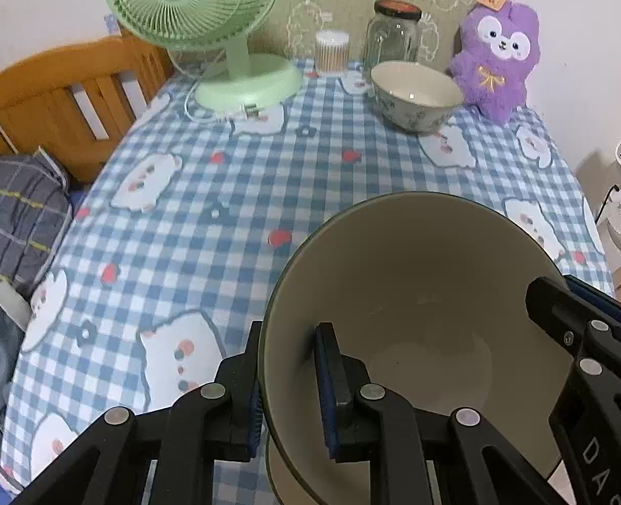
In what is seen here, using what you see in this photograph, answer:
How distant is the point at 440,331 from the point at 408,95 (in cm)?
36.1

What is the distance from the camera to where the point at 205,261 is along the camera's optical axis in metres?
0.29

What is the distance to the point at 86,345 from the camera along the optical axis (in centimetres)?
23.8

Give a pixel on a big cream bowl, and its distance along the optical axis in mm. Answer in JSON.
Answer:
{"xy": [430, 301], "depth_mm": 141}

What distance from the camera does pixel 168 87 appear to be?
0.46 metres

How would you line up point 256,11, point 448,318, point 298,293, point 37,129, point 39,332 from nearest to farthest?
point 298,293
point 448,318
point 39,332
point 256,11
point 37,129

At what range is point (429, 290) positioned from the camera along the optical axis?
0.14 m

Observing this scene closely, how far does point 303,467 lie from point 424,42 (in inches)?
23.56

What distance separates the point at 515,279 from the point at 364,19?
1.650ft

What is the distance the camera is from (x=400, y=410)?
0.233ft

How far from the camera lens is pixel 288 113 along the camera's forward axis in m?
0.41

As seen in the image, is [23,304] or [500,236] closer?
[500,236]

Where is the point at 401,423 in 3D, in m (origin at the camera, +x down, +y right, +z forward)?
(0.041, 0.023, 0.066)

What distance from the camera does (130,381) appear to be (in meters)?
0.23

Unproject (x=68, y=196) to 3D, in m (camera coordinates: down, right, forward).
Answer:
(-0.163, -0.699, 0.707)

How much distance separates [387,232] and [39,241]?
2.792 ft

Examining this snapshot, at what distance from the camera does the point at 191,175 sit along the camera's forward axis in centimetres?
34.6

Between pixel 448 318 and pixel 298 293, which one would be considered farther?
pixel 448 318
